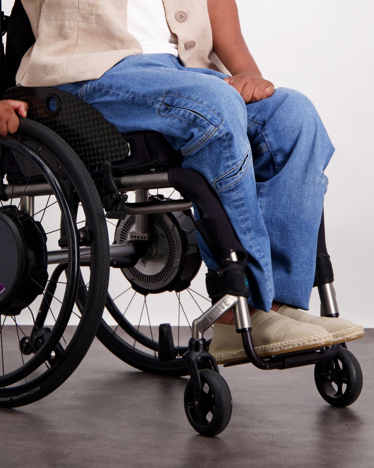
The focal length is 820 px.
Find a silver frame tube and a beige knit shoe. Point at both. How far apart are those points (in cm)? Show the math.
Silver frame tube: at (122, 186), depth ~ 173.3 cm
Beige knit shoe: at (267, 337), depth ~ 159.0 cm
Gap across the image ~ 41.9 cm
Depth gap = 173.3 - 159.0 = 14.3 cm
Total distance = sqrt(gap across the image**2 + depth gap**2) = sqrt(41.9**2 + 14.3**2) = 44.3 cm
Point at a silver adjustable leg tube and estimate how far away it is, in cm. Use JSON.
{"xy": [240, 308], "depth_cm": 157.4}
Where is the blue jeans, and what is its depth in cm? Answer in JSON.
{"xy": [234, 160], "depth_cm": 157.1}
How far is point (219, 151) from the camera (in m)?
1.570
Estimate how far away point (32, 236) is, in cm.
177.0
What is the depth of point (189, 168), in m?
1.616
